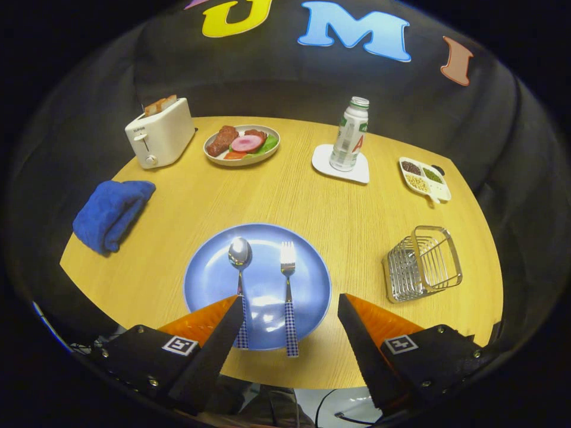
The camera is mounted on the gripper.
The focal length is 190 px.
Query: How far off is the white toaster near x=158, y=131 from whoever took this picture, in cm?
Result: ~36.0 cm
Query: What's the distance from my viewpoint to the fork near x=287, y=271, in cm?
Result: ~27.0 cm
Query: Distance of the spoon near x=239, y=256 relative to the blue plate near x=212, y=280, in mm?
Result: ~59 mm
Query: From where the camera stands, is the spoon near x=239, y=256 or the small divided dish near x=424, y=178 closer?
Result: The spoon
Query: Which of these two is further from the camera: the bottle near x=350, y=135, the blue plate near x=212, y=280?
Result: The bottle
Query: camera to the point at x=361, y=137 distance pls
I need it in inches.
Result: ~14.1 in
